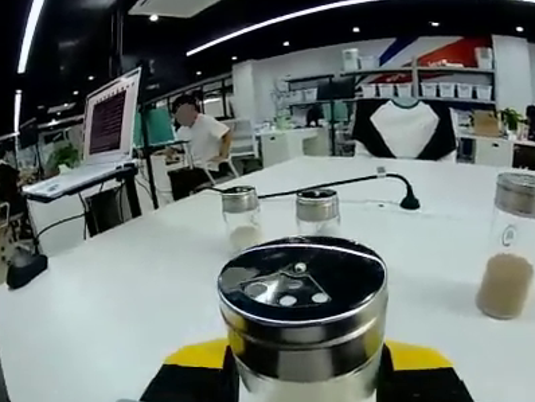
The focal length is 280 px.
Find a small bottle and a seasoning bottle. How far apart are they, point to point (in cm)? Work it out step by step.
Small bottle: pixel (317, 206), depth ≈ 27.9 cm
Seasoning bottle: pixel (239, 203), depth ≈ 32.2 cm
Gap across the image ≈ 8.9 cm
Depth gap = 32.2 - 27.9 = 4.3 cm
Distance = √(gap across the image² + depth gap²) = √(8.9² + 4.3²) = 9.9 cm
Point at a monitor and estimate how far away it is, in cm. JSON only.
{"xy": [112, 105], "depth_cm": 60.1}
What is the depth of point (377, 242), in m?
0.38
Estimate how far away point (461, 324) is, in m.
0.20
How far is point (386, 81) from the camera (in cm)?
470.6
